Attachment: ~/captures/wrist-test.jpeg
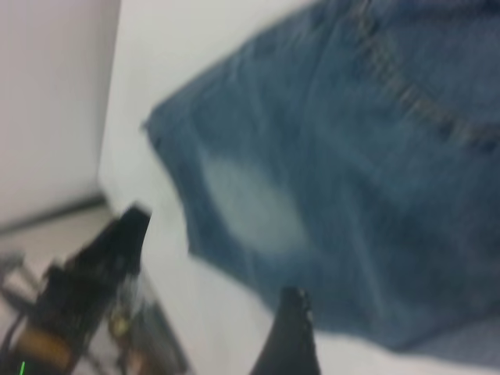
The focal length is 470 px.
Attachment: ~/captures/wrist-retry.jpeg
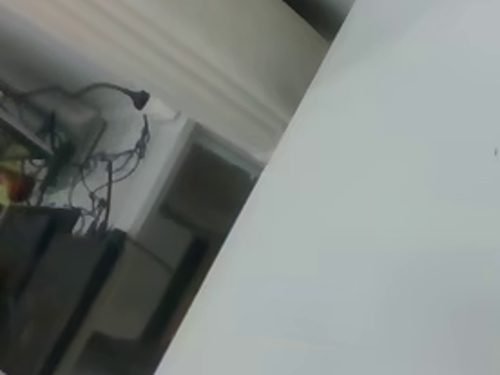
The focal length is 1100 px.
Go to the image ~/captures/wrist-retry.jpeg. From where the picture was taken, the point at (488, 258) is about 24.5 inches away.
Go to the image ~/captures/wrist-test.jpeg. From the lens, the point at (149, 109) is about 21.2 inches away.
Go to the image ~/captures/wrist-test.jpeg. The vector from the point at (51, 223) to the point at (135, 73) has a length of 26.9 inches.
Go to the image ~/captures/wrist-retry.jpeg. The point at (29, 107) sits 104.7 inches from the camera.
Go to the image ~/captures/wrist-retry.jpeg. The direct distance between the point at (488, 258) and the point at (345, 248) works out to 7.2 inches.
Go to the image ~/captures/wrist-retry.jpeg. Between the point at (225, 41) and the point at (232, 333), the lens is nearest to the point at (232, 333).
